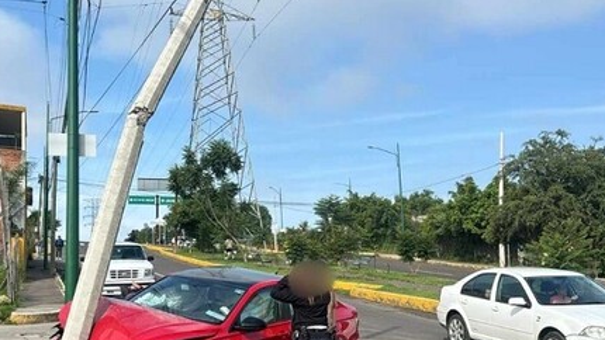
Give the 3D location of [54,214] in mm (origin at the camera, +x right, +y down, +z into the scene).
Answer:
(-13049, 2317, 35566)

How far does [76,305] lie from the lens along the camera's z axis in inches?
266

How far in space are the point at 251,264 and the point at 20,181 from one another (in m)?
12.5

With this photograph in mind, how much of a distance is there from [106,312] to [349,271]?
2463 cm

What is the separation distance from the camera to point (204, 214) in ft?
162

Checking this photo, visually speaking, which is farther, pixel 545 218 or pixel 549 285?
pixel 545 218

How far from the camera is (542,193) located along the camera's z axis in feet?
149

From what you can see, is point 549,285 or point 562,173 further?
point 562,173

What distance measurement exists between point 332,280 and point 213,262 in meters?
36.1

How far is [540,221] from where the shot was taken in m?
44.0

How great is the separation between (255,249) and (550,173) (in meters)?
19.6

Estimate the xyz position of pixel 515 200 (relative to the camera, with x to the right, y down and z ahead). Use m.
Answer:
(13.67, 1.99, 46.27)

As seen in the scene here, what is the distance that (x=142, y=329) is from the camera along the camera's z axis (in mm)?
6374

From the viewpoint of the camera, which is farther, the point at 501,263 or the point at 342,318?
the point at 501,263

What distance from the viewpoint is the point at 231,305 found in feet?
23.4

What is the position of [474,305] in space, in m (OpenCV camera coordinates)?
(2.86, 2.28, 11.85)

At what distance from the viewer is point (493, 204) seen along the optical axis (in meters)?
52.7

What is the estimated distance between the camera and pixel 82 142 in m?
12.8

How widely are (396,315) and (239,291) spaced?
1050 centimetres

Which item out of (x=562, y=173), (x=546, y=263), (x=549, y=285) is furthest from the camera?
(x=562, y=173)

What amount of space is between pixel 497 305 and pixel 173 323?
6511mm

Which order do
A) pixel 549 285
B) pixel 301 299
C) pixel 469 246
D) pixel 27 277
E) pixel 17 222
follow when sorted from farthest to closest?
pixel 469 246 → pixel 17 222 → pixel 27 277 → pixel 549 285 → pixel 301 299

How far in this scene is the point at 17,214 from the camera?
37.3 m
